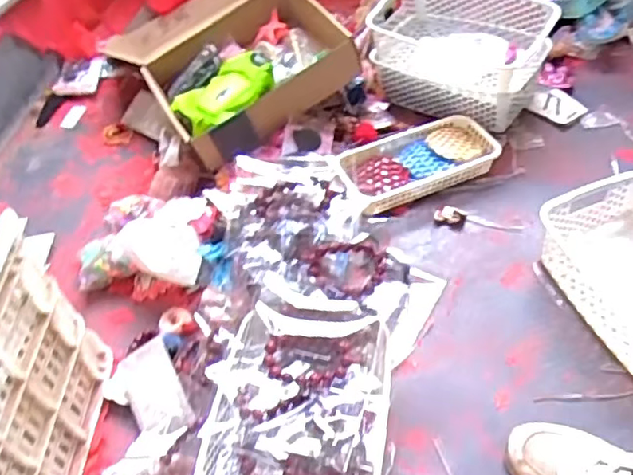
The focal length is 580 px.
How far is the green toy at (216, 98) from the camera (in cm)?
104.0
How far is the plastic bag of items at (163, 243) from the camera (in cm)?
91.7
